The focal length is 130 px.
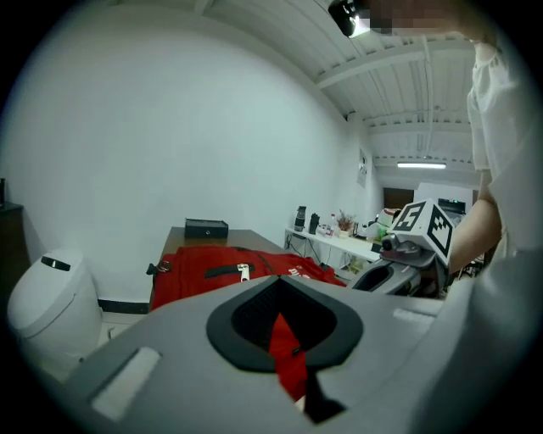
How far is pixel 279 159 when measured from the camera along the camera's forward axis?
1.078m

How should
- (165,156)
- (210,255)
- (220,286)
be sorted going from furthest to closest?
(165,156)
(210,255)
(220,286)

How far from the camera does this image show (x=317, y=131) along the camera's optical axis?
1.326m

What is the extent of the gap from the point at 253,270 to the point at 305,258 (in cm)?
29.5

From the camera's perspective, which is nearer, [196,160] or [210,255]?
[210,255]

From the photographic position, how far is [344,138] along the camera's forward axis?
68.10 inches

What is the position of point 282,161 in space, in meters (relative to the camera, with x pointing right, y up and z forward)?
(0.081, 0.491, 1.098)

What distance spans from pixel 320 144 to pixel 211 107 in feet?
4.027

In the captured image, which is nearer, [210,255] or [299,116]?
[210,255]

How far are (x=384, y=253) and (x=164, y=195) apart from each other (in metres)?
0.964

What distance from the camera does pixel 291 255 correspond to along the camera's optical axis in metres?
0.469

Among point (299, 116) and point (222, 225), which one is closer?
point (222, 225)

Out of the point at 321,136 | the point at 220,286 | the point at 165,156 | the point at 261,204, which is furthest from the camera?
the point at 321,136

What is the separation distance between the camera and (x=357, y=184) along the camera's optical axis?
1.743 meters

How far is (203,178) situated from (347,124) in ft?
7.837

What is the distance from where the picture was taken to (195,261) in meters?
0.198

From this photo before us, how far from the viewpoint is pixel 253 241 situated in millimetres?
758

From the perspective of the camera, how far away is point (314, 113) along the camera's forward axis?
1.247m

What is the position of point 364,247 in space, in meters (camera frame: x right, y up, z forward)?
(0.730, -0.257, 0.883)

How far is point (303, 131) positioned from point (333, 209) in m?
1.156

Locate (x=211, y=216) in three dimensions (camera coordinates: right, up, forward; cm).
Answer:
(-42.0, -0.5, 82.5)

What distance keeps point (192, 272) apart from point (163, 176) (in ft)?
2.411

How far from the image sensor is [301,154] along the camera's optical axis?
122.9 centimetres
